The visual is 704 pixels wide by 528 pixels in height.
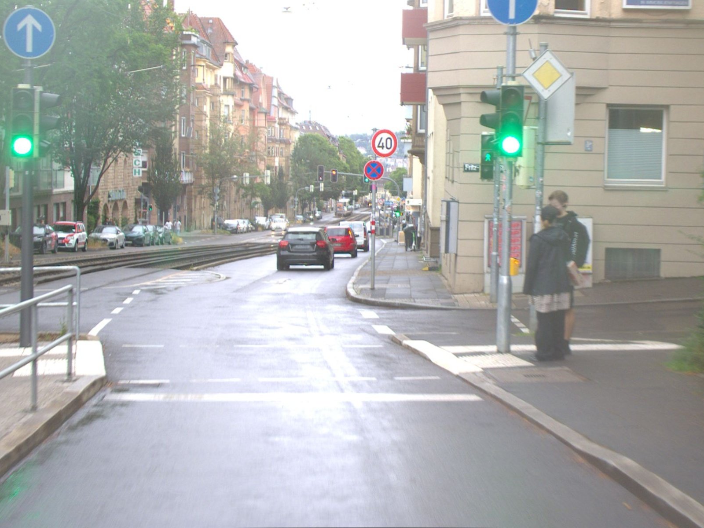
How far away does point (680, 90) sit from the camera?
94.5 feet

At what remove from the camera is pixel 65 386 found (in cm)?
1368

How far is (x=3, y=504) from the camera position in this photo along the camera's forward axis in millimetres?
8299

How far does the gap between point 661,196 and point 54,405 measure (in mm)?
18622

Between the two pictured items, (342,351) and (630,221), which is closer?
(342,351)

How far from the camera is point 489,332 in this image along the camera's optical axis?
67.7 ft

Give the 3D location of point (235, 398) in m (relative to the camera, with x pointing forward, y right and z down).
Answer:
(13.03, -1.01, 1.15)

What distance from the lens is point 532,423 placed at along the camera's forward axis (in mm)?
11760

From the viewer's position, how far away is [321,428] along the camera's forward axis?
11.4 meters

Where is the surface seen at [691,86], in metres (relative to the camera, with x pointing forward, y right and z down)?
(28.78, 6.49, -3.37)

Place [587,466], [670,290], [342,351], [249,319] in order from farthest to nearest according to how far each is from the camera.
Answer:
[670,290] → [249,319] → [342,351] → [587,466]

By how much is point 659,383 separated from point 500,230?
1485 cm

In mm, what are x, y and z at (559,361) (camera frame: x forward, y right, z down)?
(15907, 2194, 1021)

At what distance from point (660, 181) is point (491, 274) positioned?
372 cm

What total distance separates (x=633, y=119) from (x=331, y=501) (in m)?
27.7

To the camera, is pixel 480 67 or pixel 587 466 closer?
pixel 587 466

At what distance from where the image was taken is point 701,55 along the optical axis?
94.3 ft

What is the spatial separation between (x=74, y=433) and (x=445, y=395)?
380cm

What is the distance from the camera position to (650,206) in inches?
1141

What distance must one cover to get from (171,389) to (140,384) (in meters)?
0.62

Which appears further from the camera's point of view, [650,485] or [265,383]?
[265,383]

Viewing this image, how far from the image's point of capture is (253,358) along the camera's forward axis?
16.9 meters

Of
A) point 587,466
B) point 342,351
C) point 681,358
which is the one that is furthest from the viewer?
point 342,351
